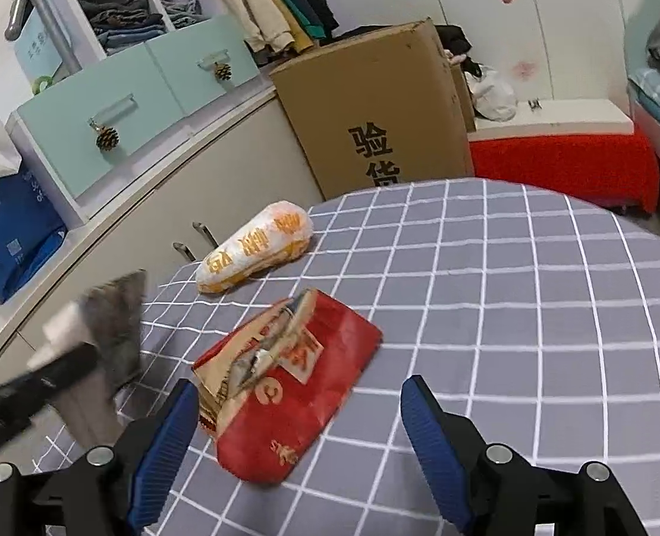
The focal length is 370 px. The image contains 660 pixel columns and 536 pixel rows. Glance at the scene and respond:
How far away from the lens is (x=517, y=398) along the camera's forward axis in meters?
0.16

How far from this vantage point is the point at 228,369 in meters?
0.19

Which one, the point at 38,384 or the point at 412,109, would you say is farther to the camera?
the point at 412,109

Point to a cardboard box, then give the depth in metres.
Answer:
[375,106], 0.886 metres

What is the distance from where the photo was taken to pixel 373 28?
1.21m

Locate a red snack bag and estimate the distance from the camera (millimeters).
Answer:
(298, 386), 194 millimeters

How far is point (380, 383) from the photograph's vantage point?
0.671 feet

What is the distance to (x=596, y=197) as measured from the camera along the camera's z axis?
109.8cm

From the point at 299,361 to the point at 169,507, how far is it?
0.13m

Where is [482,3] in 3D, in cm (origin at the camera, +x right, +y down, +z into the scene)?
(62.4, -104.8, 107.5)

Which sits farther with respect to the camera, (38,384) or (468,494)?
(38,384)

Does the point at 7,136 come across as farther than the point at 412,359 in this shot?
Yes

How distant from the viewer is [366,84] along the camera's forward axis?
84.9 cm

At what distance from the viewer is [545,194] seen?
0.913ft

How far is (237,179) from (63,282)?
488 millimetres

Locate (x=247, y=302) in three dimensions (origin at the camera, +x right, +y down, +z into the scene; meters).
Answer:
(-0.072, 0.030, 0.315)

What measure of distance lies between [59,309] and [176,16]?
0.86 meters

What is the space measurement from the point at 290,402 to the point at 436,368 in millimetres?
85

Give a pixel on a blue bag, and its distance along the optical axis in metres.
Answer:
[1,237], 0.476 metres

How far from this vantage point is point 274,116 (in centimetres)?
97.7
